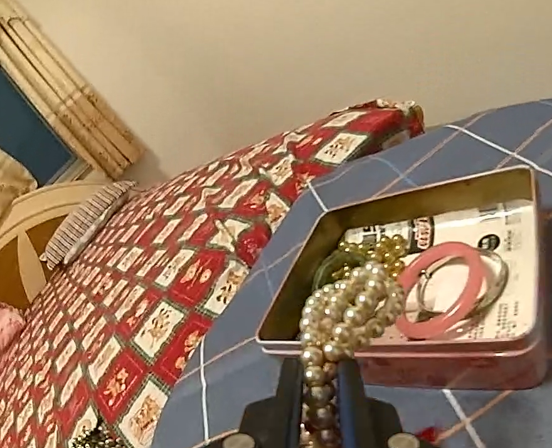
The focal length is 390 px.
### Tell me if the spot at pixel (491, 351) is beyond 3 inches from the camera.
yes

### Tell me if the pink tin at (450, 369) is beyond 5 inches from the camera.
yes

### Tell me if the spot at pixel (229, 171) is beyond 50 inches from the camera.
no

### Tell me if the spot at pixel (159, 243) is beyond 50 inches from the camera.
no

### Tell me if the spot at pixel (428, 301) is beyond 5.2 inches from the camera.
yes

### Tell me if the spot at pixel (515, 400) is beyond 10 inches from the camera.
no

